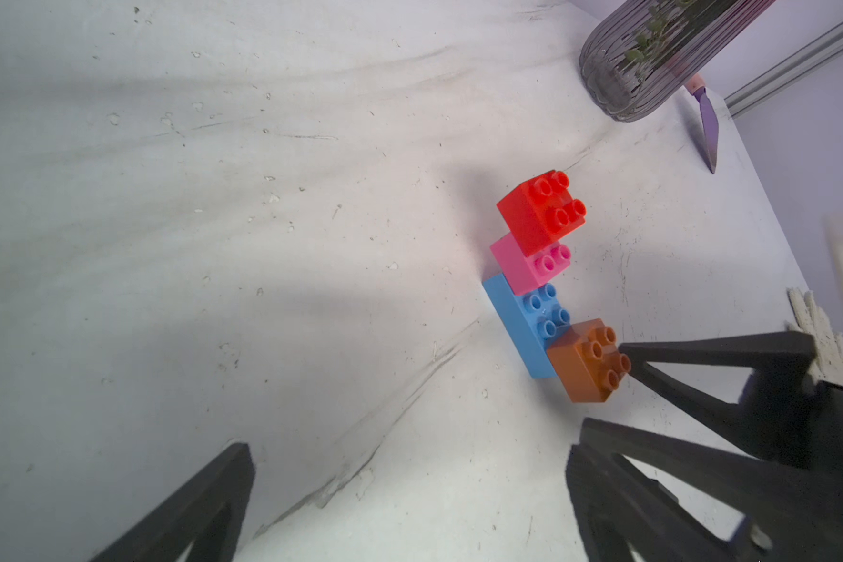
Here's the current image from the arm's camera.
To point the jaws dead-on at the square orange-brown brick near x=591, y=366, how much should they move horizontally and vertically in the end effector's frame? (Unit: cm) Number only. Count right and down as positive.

+9.2, +2.4

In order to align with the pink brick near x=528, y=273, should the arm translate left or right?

right

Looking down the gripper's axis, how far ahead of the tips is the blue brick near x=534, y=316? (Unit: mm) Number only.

94

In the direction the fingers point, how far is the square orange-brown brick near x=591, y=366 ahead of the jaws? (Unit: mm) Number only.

67

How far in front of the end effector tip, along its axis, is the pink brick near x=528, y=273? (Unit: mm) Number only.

91

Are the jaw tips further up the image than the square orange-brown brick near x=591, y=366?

no

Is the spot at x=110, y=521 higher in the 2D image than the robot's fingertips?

no

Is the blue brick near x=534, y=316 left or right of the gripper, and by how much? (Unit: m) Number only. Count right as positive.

+0.070

